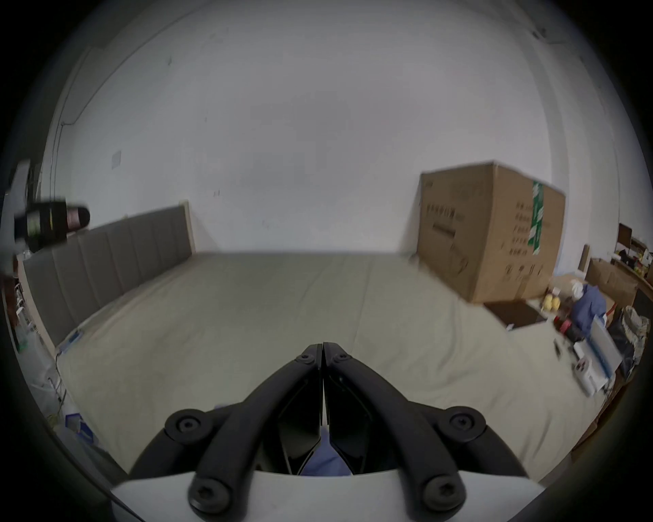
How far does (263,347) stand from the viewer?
41.5 centimetres

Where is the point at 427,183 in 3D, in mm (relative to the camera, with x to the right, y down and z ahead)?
(552, -431, 913)

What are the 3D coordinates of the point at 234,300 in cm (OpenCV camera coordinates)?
(-31.9, 13.5, 61.3)

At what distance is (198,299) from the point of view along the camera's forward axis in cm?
60.8

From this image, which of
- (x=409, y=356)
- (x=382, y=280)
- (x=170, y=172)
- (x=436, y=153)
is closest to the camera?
(x=409, y=356)

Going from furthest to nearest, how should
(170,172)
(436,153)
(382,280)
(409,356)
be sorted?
(170,172) > (436,153) > (382,280) > (409,356)

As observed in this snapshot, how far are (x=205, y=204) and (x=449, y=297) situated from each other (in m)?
1.460

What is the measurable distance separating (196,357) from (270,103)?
1.279 m

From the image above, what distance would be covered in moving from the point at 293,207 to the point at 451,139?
105.6 centimetres

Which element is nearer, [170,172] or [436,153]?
[436,153]

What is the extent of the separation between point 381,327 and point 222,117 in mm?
1436

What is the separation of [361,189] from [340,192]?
0.118 m

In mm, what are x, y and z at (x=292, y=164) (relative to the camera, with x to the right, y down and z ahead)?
(-195, -549, 1001)

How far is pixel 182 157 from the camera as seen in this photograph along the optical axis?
0.991m

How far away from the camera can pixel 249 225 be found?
113.9cm

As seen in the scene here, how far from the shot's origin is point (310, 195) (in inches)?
41.56

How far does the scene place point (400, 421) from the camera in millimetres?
44

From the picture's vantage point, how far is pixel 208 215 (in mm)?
1131

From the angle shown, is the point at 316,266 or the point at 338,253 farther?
the point at 338,253

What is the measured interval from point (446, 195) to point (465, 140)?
558 millimetres

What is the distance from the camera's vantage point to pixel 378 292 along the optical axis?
66.3 cm

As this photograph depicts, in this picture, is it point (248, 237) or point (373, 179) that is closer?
point (373, 179)

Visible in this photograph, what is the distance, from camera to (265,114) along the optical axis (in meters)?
0.895
